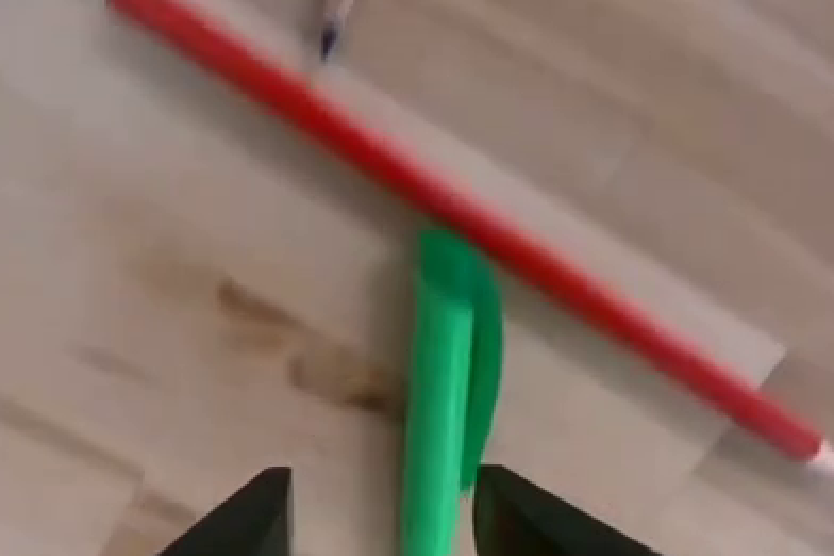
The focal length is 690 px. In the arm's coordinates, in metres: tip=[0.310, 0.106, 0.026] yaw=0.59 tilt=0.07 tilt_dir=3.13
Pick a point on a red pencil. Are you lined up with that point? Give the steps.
Red pencil: at (364, 154)
Spot straight below the gripper: (388, 407)
Offset right in the image ~ -0.006 m
Offset up in the image ~ 0.050 m
Image right, in the arm's axes = (cos(yaw), sin(yaw)) = (cos(0.59), sin(0.59)) = (0.831, 0.556)
Image up, in the arm's axes = (-sin(yaw), cos(yaw)) = (-0.556, 0.831)
Move = offset right * image right + offset up * image up = -0.006 * (0.831, 0.556) + 0.050 * (-0.556, 0.831) = (-0.033, 0.038) m
New position = tip + move = (0.310, 0.106) + (-0.033, 0.038) = (0.277, 0.144) m
Distance to move = sqrt((-0.033)**2 + 0.038**2) = 0.050 m
Lined up (within 0.02 m)? 0.050 >= 0.02, so no
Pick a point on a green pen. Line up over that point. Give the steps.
Green pen: at (458, 318)
Spot straight below the gripper: (388, 407)
Offset right in the image ~ 0.013 m
Offset up in the image ~ 0.020 m
Image right, in the arm's axes = (cos(yaw), sin(yaw)) = (cos(0.59), sin(0.59)) = (0.831, 0.556)
Image up, in the arm's axes = (-sin(yaw), cos(yaw)) = (-0.556, 0.831)
Move = offset right * image right + offset up * image up = 0.013 * (0.831, 0.556) + 0.020 * (-0.556, 0.831) = (0.000, 0.024) m
New position = tip + move = (0.310, 0.106) + (0.000, 0.024) = (0.310, 0.130) m
Distance to move = sqrt(0.000**2 + 0.024**2) = 0.024 m
Lined up before the move (within 0.02 m)? 0.024 >= 0.02, so no
